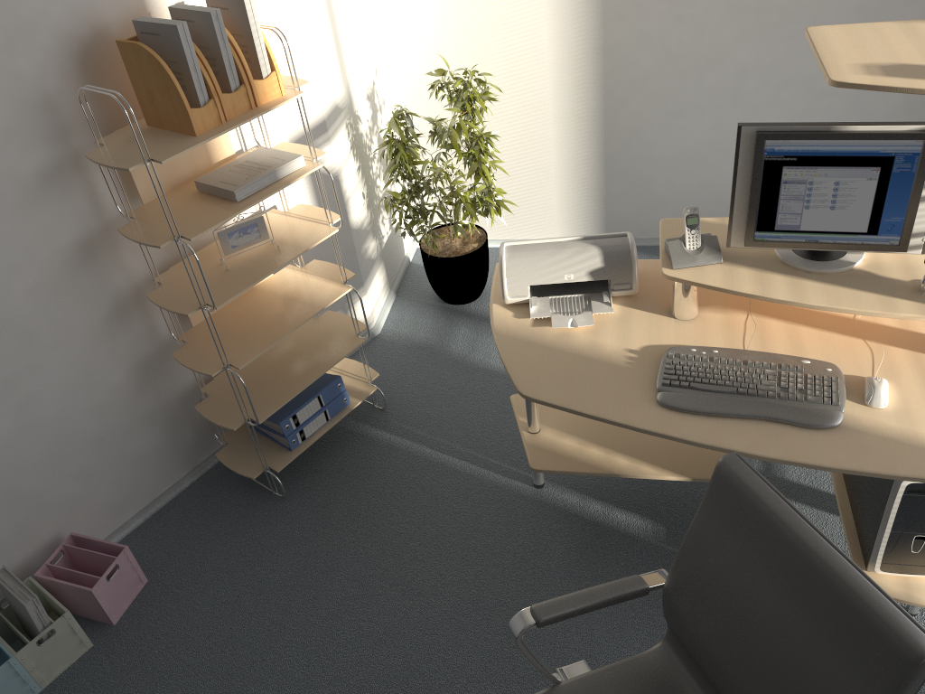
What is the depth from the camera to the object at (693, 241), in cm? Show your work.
Opposite edges: (693, 207), (693, 267)
True size parallel to the image plane ≈ 17.8 cm
Apparent size = 267 − 207 = 60 px
Focal length ≈ 800 px
Distance = focal length × true size ÷ apparent size = 800 × 17.8 ÷ 60 = 237.3 cm
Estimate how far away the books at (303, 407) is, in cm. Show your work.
Opposite edges: (266, 433), (339, 375)
True size parallel to the image plane ≈ 36.8 cm
Apparent size = √((339 − 266)² + (433 − 375)²) = 93 px
Distance = focal length × true size ÷ apparent size = 800 × 36.8 ÷ 93 = 316.6 cm
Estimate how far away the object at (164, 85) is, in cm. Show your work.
Opposite edges: (135, 35), (171, 131)
True size parallel to the image plane ≈ 30.1 cm
Apparent size = √((171 − 135)² + (131 − 35)²) = 103 px
Distance = focal length × true size ÷ apparent size = 800 × 30.1 ÷ 103 = 233.8 cm
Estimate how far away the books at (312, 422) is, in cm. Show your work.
Opposite edges: (259, 431), (349, 395)
True size parallel to the image plane ≈ 38.5 cm
Apparent size = √((349 − 259)² + (431 − 395)²) = 97 px
Distance = focal length × true size ÷ apparent size = 800 × 38.5 ÷ 97 = 317.5 cm
